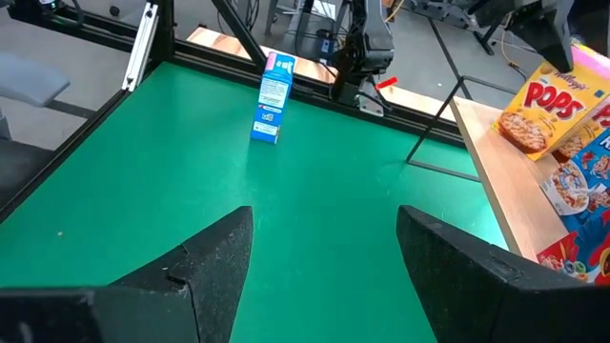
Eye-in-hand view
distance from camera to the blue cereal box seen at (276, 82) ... 0.43 m.
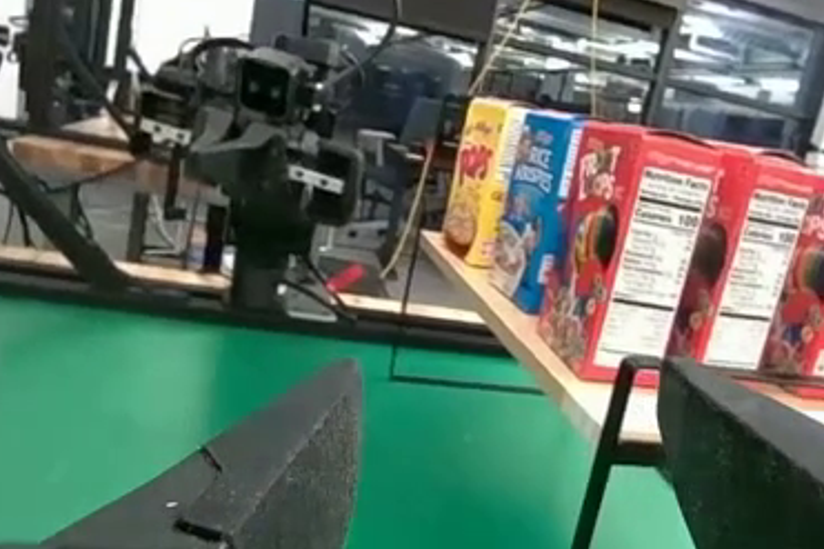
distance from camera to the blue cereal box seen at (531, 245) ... 0.47 m.
